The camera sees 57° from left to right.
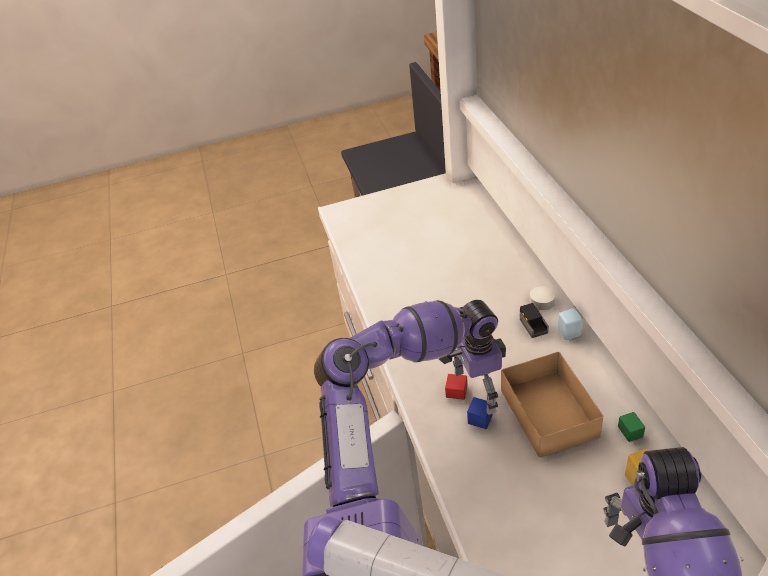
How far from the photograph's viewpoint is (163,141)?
183.34 inches

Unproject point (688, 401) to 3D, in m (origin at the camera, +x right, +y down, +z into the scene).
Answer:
(0.634, 0.236, 1.483)

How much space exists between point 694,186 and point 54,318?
324.4 cm

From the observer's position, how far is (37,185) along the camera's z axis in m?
4.594

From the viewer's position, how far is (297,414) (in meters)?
2.998

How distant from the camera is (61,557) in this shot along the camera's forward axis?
103.51 inches

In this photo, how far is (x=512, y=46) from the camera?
1.935 metres

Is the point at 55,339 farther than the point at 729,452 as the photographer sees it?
Yes

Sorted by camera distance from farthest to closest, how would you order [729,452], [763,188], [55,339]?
[55,339], [729,452], [763,188]

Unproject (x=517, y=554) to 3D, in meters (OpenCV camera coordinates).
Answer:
(0.280, 0.559, 1.492)

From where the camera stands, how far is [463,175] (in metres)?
2.499

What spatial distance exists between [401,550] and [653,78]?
97.2cm

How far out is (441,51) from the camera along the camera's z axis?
7.264ft

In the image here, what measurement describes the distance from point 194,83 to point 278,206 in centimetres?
105.2

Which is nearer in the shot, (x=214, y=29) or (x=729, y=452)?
(x=729, y=452)

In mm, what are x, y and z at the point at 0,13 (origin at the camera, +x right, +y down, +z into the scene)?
(-2111, -1511, 3918)

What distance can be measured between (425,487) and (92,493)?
1340 mm

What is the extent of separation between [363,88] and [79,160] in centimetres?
191.3

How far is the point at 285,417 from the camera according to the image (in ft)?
9.822

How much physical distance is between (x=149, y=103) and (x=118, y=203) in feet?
2.199

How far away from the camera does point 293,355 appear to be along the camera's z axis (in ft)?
10.670

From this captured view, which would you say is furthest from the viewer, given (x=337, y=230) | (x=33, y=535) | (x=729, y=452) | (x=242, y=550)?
(x=33, y=535)

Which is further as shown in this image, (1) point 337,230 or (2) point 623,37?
(1) point 337,230
